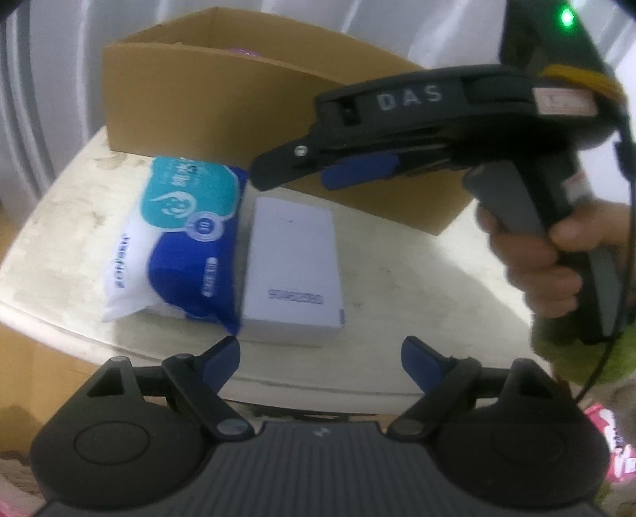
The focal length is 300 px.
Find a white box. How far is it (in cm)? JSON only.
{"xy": [303, 315], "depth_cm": 15.6}
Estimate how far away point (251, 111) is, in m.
0.208
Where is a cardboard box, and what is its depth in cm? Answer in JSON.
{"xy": [179, 94], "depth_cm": 19.4}
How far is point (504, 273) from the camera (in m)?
0.310
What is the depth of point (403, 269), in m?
0.254
